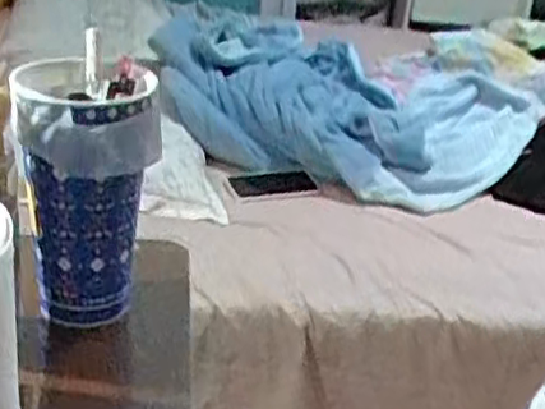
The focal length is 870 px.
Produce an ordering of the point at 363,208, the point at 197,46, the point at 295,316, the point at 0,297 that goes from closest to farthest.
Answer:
the point at 0,297 → the point at 295,316 → the point at 363,208 → the point at 197,46

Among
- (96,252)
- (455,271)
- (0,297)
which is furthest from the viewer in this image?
(455,271)

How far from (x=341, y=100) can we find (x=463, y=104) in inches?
12.64

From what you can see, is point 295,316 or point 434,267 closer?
point 295,316

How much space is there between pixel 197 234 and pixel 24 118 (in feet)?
2.84

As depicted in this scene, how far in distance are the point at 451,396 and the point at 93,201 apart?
0.91 metres

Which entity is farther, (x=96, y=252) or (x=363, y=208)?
(x=363, y=208)

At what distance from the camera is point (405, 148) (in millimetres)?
1638

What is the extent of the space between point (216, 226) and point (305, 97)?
0.34 metres

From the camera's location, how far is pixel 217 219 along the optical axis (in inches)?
57.19

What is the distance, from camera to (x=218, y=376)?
1.25 meters

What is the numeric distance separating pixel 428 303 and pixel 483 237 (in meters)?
0.24

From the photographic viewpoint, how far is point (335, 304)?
122.4 cm

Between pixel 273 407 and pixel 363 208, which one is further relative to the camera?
pixel 363 208

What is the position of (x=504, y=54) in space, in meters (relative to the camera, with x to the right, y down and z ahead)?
(0.573, -0.370, 2.148)

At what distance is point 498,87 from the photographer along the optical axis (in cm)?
197.2

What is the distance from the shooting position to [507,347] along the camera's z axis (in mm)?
1315

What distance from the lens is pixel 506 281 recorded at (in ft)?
4.38

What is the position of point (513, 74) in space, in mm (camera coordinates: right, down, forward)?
(565, -304, 2039)

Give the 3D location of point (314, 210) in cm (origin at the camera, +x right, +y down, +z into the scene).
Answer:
(7.3, 1.0, 151.1)

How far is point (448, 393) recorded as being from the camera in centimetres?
130.0

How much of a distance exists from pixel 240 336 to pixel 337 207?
1.199ft

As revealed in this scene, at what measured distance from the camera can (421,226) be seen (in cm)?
148.3
